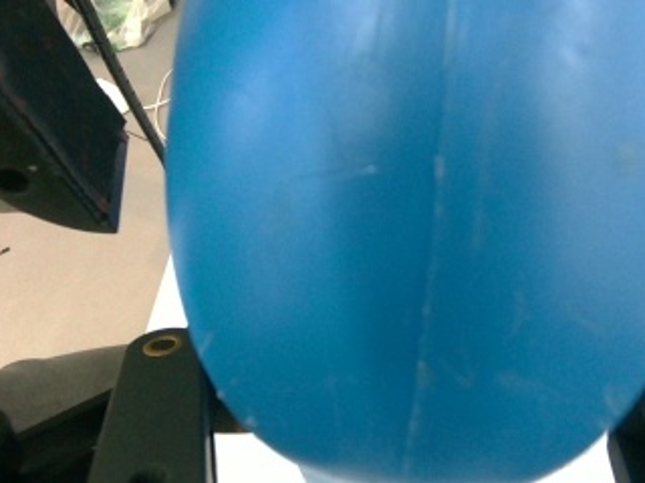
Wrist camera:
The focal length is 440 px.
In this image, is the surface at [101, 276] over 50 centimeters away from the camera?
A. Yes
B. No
A
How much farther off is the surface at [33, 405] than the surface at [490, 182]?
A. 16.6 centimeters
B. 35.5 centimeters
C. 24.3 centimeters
B
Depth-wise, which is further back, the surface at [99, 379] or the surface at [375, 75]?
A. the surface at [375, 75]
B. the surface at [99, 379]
B
